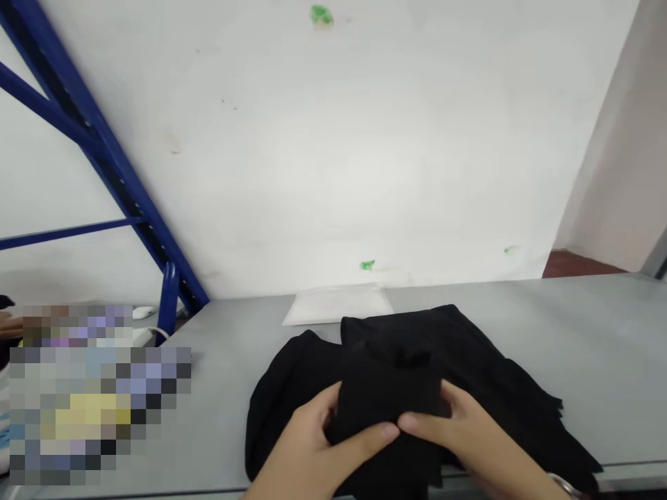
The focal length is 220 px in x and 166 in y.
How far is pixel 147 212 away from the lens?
0.492 m

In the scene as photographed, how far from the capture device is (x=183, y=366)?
0.391 m

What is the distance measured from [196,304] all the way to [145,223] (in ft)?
0.916

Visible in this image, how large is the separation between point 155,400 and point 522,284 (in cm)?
75.3

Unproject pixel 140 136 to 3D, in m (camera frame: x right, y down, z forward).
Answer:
(-0.329, -0.262, 0.427)

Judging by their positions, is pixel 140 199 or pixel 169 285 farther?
pixel 169 285

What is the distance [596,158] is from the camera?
64.66 inches

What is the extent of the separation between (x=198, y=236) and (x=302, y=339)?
0.366m

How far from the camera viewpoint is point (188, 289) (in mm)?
593

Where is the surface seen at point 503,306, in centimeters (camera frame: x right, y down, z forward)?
(37.0, 16.2, 44.1)

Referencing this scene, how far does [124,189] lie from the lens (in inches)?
18.10

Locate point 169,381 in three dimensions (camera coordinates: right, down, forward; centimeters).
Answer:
(-24.8, 27.0, 37.3)

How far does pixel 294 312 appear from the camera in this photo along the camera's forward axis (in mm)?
454

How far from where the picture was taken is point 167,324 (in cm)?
52.7

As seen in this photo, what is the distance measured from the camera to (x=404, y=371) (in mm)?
169

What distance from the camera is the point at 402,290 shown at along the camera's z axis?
0.530 m

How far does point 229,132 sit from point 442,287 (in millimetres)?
621

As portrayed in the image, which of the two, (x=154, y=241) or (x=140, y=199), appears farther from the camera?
(x=154, y=241)

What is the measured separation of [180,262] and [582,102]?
88.1cm

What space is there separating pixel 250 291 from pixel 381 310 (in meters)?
0.329
